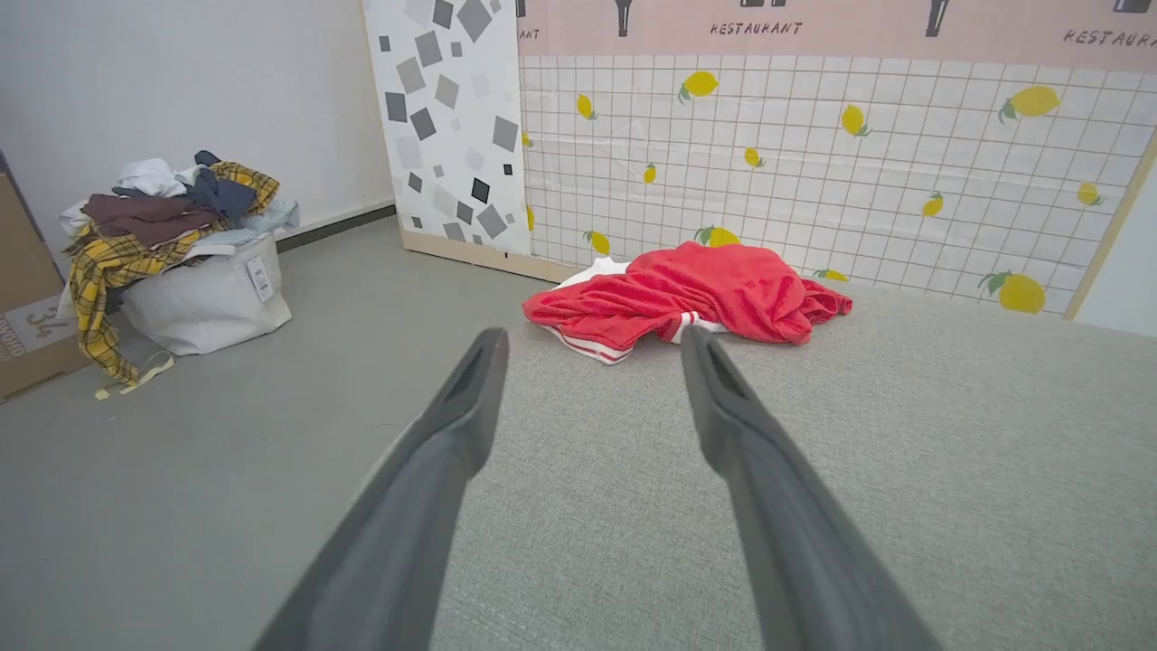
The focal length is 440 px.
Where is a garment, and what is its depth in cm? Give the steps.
Pixel: (729, 286)
Edges: (526, 315), (822, 285)
Span in the image = √((822 − 526)² + (315 − 285)²) = 298 px
Real span ≈ 28.8 cm
Depth = focal length × real span / span in the image = 440 × 28.8 / 298 = 42.5 cm
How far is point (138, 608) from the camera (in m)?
0.55
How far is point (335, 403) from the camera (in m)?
0.91
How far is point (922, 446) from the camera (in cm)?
28.2
